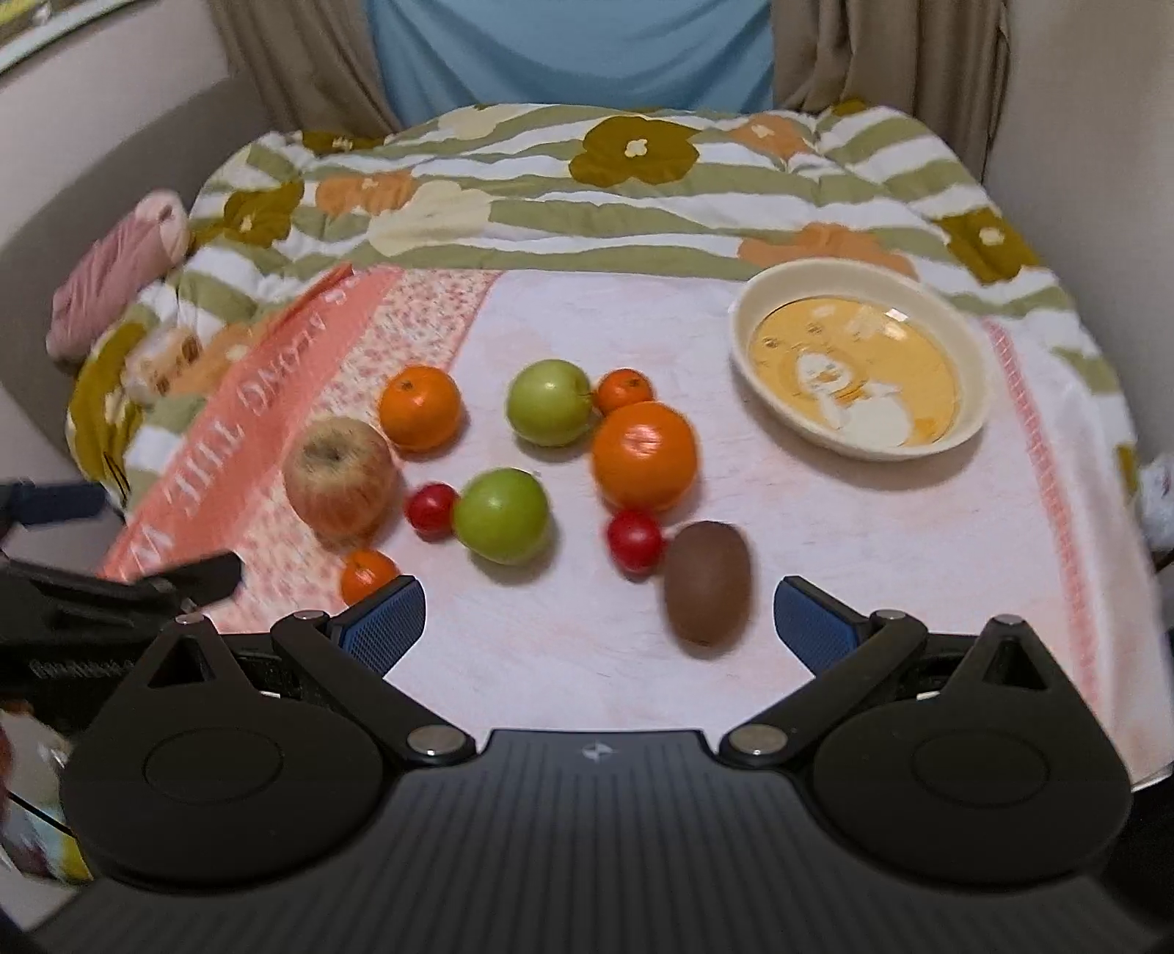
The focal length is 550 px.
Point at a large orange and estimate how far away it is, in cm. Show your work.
Position in the image: (646, 448)
Edges: (644, 402), (644, 510)
Apparent span = 510 − 402 = 108 px
Physical span ≈ 5.9 cm
Depth = focal length × physical span ÷ apparent span = 550 × 5.9 ÷ 108 = 30.0 cm
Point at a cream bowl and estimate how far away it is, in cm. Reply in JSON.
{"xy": [800, 279], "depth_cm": 39.8}
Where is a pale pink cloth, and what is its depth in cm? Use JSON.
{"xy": [144, 246], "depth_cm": 72.7}
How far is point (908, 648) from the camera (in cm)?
7.4
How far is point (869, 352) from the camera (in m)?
0.369
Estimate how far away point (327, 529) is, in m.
0.292
